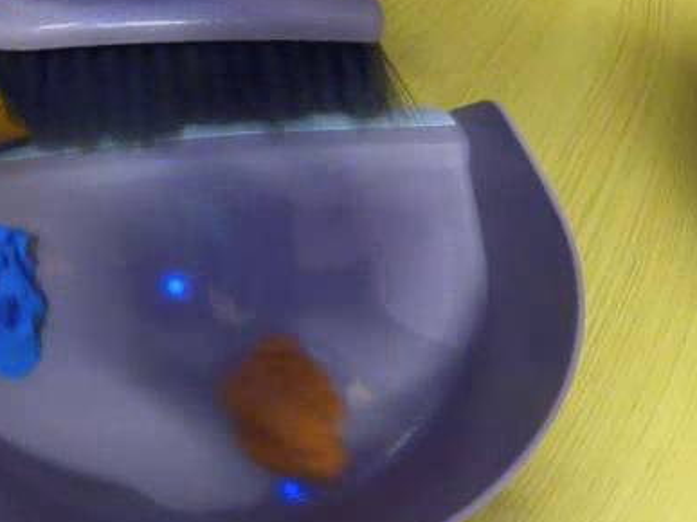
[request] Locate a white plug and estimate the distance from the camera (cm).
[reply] No white plug visible.
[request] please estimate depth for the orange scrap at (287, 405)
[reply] 15.6cm.
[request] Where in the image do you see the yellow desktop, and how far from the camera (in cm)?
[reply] (651, 182), 22.6cm
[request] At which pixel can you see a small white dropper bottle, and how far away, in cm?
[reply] Small white dropper bottle not found.
